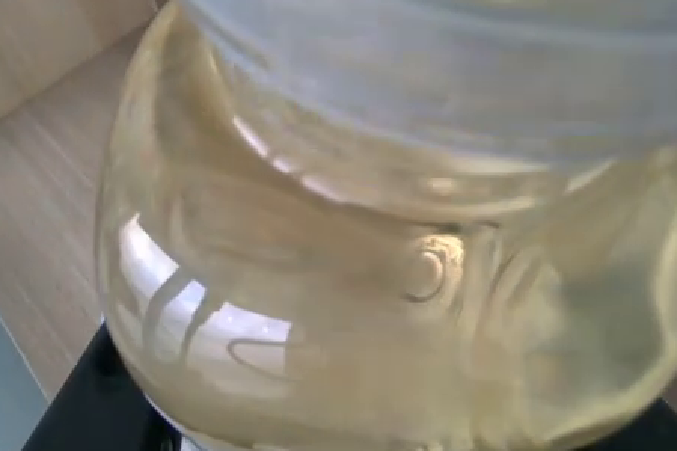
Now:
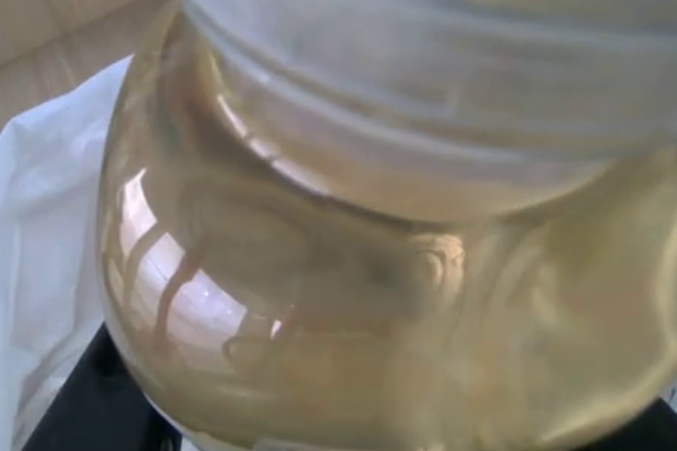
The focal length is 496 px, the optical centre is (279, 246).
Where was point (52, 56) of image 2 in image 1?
[20, 121]
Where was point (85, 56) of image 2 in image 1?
[56, 119]
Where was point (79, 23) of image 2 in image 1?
[38, 86]
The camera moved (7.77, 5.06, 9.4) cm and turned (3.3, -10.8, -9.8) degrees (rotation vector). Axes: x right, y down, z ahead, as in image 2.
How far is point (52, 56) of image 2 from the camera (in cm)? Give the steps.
In image 1: (20, 121)
Lens distortion: small
With the camera's turn undone = (20, 121) rotated by (-3.3, 10.8, 9.8) degrees = (152, 128)
Disparity in x = 152 - 52 = 100 px
Pixels from centre = 152 - 279 = -127 px
Depth = (focal length * move right - pixels from centre * move ahead) / disparity = (496 * 7.77 - (-127) * 9.4) / 100 = (3853.92 - (-1193.8)) / 100 = 5047.72 / 100 = 50.5 cm
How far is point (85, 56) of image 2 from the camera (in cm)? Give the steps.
In image 1: (56, 119)
Lens distortion: small
With the camera's turn undone = (56, 119) rotated by (-3.3, 10.8, 9.8) degrees = (183, 130)
Disparity in x = 183 - 85 = 98 px
Pixels from centre = 183 - 279 = -96 px
Depth = (focal length * move right - pixels from centre * move ahead) / disparity = (496 * 7.77 - (-96) * 9.4) / 98 = (3853.92 - (-902.4)) / 98 = 4756.32 / 98 = 48.5 cm
